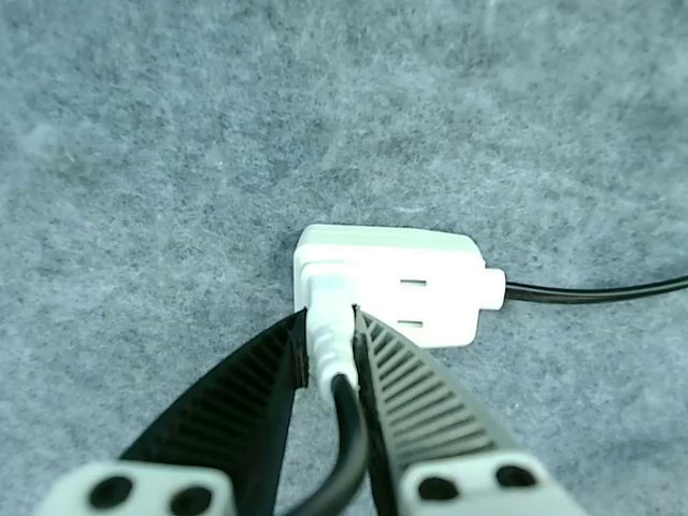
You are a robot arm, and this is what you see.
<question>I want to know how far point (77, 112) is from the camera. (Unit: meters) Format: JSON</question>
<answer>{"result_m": 0.101}</answer>
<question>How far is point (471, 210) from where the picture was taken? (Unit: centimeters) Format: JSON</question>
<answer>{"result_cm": 10.3}</answer>
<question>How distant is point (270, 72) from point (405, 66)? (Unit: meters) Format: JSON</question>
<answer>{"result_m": 0.025}</answer>
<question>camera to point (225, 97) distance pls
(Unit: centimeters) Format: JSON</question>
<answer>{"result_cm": 9.6}</answer>
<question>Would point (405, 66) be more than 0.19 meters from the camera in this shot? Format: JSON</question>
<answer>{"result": false}</answer>
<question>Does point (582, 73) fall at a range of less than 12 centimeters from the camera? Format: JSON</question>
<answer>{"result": true}</answer>
